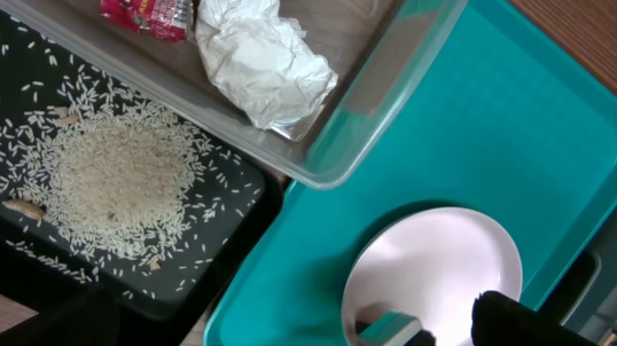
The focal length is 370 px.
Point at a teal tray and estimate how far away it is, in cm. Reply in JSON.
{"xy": [514, 142], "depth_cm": 35.6}
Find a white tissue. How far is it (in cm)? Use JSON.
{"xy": [266, 71], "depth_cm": 25.5}
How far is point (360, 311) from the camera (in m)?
0.358
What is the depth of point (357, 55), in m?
0.310
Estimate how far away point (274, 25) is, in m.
0.248
